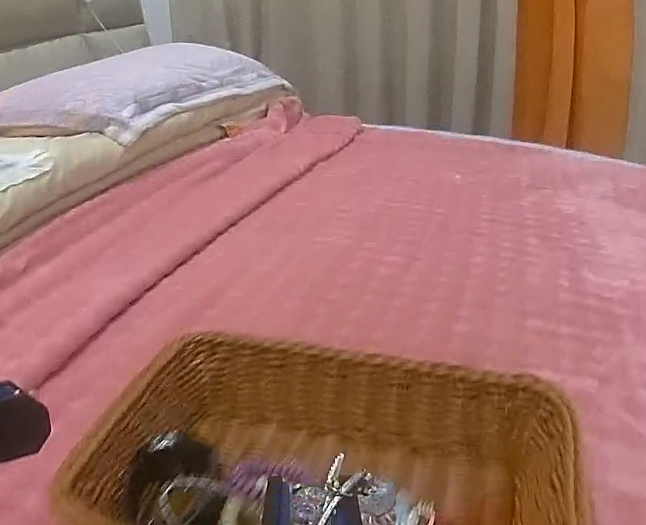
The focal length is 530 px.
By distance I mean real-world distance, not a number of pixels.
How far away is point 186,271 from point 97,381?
21.1cm

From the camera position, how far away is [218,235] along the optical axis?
0.710 m

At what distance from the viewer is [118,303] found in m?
0.533

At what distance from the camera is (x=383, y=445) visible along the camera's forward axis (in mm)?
345

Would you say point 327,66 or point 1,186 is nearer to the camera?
point 1,186

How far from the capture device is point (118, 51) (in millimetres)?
1489

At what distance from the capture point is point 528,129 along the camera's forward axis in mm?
1785

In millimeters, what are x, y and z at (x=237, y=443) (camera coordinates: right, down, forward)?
(-60, 125, 352)

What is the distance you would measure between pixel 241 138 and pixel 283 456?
0.887 meters

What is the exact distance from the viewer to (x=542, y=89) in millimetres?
1704

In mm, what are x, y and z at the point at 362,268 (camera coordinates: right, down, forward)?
(45, 7, 610)

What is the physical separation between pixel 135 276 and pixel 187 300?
8.0 centimetres

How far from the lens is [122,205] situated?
0.775 metres

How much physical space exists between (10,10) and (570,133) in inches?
69.97

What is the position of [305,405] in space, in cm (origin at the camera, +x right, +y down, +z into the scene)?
(-1.2, 10.0, 36.4)

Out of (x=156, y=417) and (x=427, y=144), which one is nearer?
(x=156, y=417)

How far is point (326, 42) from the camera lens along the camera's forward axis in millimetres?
1911

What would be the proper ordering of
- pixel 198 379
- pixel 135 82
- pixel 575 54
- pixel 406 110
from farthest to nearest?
pixel 406 110 → pixel 575 54 → pixel 135 82 → pixel 198 379

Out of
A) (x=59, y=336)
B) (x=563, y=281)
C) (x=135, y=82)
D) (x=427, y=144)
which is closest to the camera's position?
(x=59, y=336)

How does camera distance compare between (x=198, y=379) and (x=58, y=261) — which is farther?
(x=58, y=261)

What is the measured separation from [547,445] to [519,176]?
773mm

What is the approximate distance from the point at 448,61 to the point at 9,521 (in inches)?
73.00

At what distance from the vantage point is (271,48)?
2.007 metres
